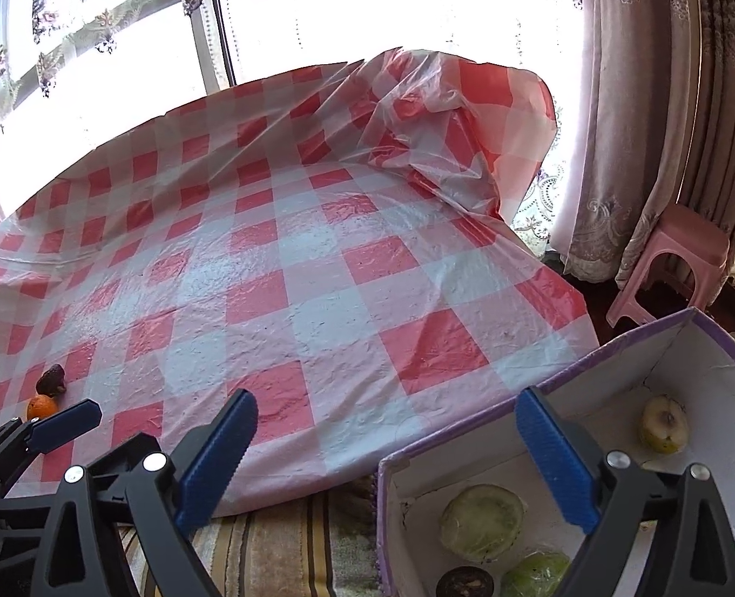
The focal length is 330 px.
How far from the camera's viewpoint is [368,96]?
1.457 feet

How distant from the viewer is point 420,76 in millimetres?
317

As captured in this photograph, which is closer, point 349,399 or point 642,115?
point 349,399

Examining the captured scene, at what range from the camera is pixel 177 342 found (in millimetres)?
253

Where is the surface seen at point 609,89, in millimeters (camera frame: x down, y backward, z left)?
(-568, -579, -637)

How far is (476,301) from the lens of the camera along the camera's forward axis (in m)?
0.239

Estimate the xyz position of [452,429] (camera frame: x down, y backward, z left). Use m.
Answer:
(0.070, -0.164, -0.045)

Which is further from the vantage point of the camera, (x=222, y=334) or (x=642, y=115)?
(x=642, y=115)

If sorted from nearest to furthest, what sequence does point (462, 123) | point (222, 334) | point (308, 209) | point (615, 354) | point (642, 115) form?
point (615, 354) → point (222, 334) → point (462, 123) → point (308, 209) → point (642, 115)

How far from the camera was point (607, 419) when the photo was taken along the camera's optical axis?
246mm

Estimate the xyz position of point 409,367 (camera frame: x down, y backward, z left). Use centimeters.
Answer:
(4.3, -20.6, -2.6)

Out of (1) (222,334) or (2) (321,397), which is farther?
(1) (222,334)

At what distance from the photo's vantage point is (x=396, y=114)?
369 millimetres

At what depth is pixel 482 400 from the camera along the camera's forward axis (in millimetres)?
177

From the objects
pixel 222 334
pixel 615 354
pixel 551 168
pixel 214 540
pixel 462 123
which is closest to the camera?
pixel 214 540

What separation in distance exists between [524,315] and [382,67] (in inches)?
15.76

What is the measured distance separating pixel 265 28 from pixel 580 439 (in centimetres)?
78.2

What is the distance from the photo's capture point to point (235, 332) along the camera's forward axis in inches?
9.90

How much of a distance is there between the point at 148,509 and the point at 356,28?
794 millimetres

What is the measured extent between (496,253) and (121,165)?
2.221ft

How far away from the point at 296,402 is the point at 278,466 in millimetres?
44

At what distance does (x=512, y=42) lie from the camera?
60.5cm

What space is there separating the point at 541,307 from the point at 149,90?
2.810 ft
